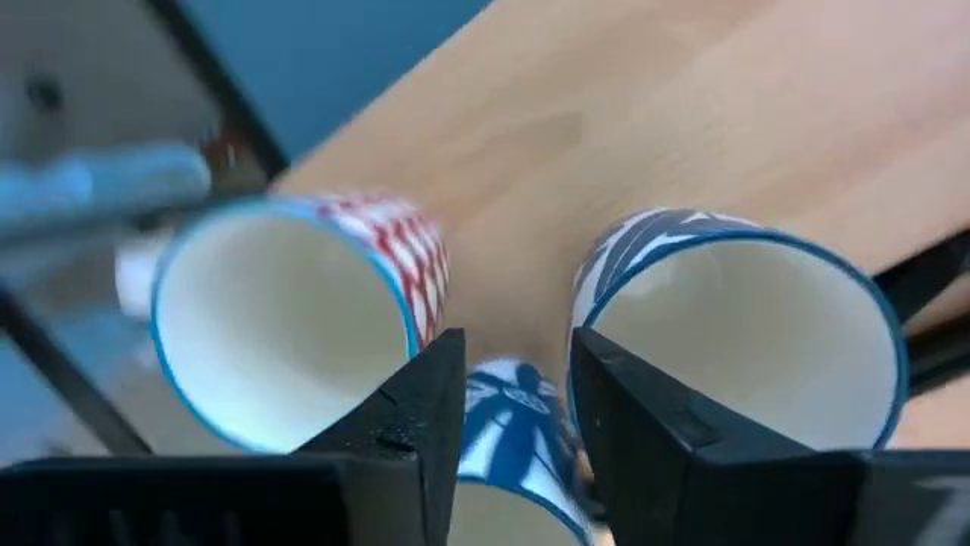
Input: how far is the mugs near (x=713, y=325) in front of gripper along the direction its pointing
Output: That'd be 9.8 cm.
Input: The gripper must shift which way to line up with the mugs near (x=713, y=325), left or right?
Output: For the mugs near (x=713, y=325), it's right.
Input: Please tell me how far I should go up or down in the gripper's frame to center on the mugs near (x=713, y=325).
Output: Go 4.1 cm down.
